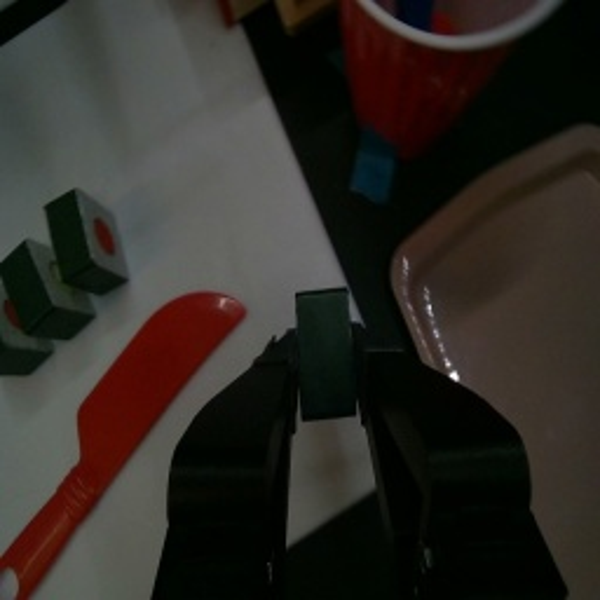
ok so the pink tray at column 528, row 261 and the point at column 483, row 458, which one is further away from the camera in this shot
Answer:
the pink tray at column 528, row 261
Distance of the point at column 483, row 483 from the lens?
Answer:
about 7.0 cm
